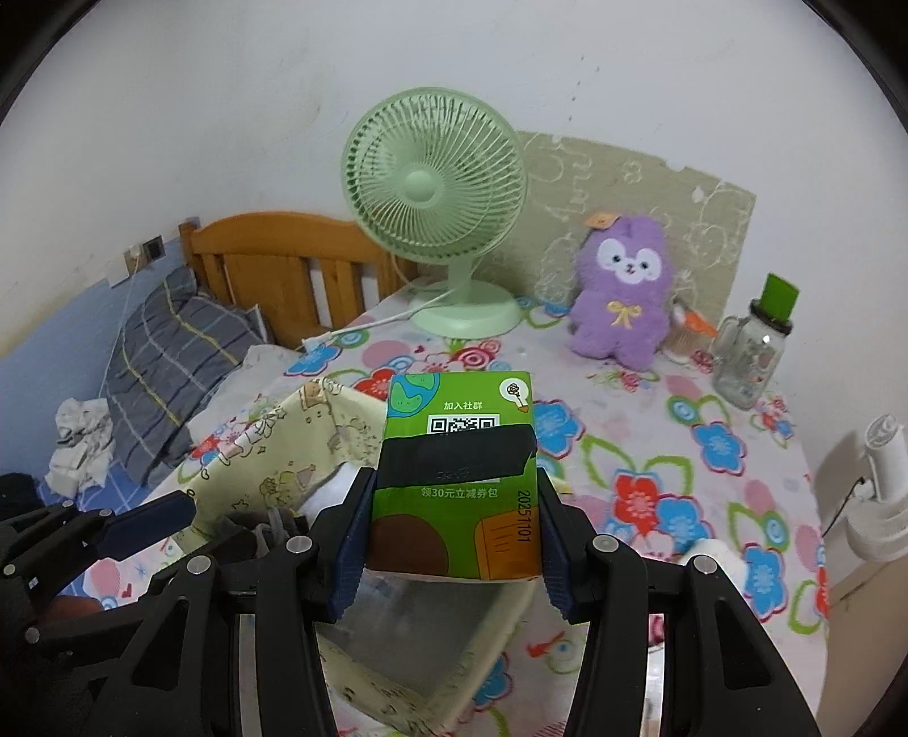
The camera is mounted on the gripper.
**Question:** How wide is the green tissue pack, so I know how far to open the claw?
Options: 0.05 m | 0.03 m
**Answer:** 0.05 m

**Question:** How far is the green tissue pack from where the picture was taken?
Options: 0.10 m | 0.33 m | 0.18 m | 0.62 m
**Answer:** 0.10 m

